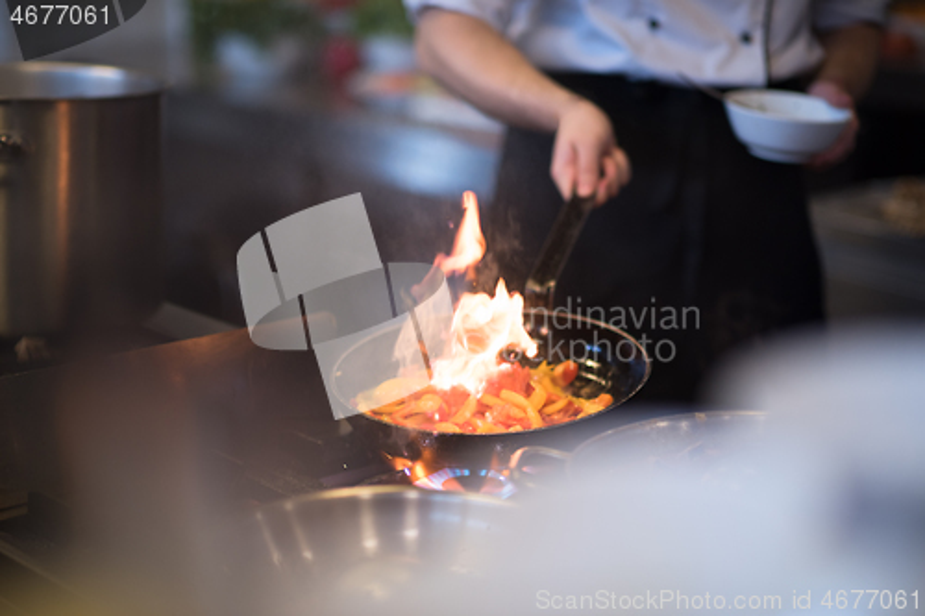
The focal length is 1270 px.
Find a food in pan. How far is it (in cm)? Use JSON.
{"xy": [493, 404], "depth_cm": 105.2}
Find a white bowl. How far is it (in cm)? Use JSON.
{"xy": [785, 124], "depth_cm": 139.1}
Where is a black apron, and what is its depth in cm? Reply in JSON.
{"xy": [670, 234], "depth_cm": 154.8}
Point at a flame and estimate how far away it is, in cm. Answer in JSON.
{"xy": [470, 319], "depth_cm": 113.1}
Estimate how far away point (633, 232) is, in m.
1.549
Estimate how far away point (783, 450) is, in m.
0.951
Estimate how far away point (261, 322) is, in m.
1.073
